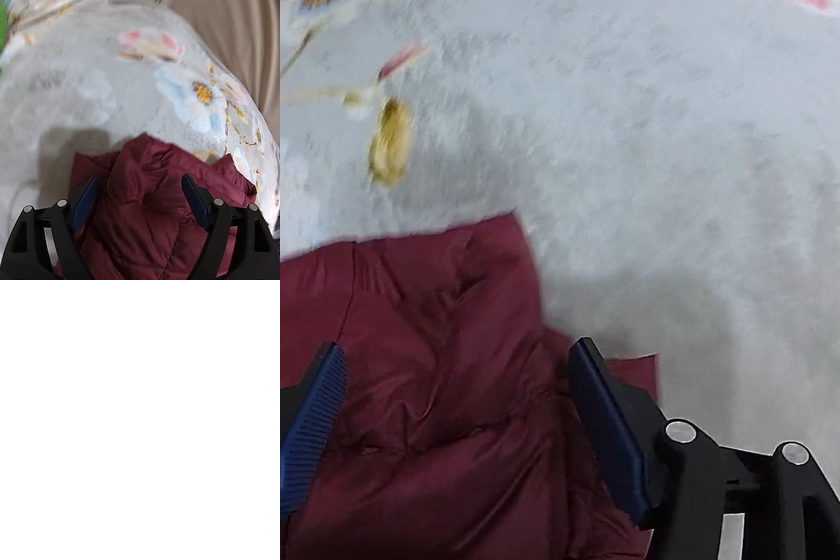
(1) Distance from camera to the blanket at <694, 161> minus distance to the point at <466, 379>: what is it? A rough figure will do. Don't use digits.
Solution: two inches
(2) Distance from camera to the point at <285, 53> minus distance to the point at <784, 414>: what is it? A rough figure will do. Don't use digits.
Solution: six inches
(3) Distance from camera to the point at <739, 0> minus distance to the point at <529, 428>: what is it? A rough figure will do. Don't use digits.
Solution: three inches
(4) If I'm looking through this camera, how far away is the point at <643, 303>? A rough figure will do. Don't use digits.
Solution: seven inches
(5) I need to know: is the point at <671, 127> over 10 inches from the camera?
Solution: no
(6) Please compute the straight-line distance between the point at <784, 414> and the blanket at <694, 161>. A rough figure will do. Don't use digits.
Solution: five inches
(7) What's the spatial distance between the point at <739, 0> and the point at <643, 303>? A rough figure will do. Don't use digits.
Solution: nine inches
